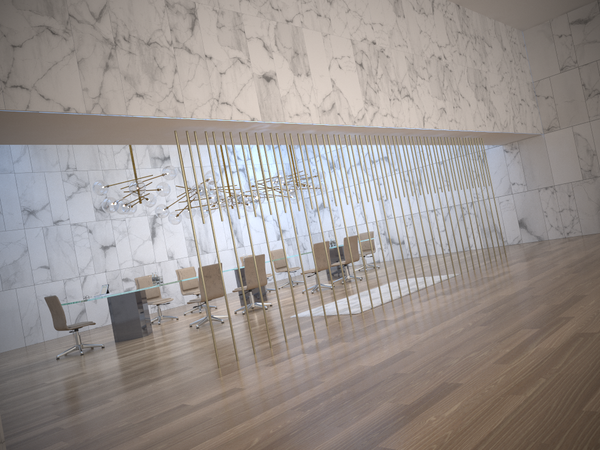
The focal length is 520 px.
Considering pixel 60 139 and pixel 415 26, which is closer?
pixel 60 139

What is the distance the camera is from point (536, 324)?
4.51m

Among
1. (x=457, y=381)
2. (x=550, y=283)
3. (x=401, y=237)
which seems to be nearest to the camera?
(x=457, y=381)

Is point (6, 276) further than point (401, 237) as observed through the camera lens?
No

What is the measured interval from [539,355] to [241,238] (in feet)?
41.0

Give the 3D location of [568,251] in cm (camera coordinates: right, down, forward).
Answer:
(489, 48, 948)

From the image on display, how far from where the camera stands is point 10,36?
4046 millimetres

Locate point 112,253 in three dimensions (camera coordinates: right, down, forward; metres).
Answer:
(-4.58, 0.70, 12.71)

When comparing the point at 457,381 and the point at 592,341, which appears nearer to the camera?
the point at 457,381

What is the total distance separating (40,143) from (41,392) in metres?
2.74

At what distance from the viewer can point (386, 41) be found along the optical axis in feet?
26.1

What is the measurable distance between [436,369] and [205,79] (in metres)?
3.58

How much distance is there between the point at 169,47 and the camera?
509 cm

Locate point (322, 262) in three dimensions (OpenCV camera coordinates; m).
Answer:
(0.47, 0.79, 10.81)

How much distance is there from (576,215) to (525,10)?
4.72 m

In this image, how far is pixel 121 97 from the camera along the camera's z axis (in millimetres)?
4639

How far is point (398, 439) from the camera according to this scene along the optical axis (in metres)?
2.68

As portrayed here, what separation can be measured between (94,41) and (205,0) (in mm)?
1479

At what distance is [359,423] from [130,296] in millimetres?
6684

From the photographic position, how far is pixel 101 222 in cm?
1264

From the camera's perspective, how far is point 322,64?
6.76 metres

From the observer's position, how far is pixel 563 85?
1187cm

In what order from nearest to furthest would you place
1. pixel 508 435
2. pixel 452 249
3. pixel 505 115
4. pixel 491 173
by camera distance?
pixel 508 435 < pixel 505 115 < pixel 491 173 < pixel 452 249
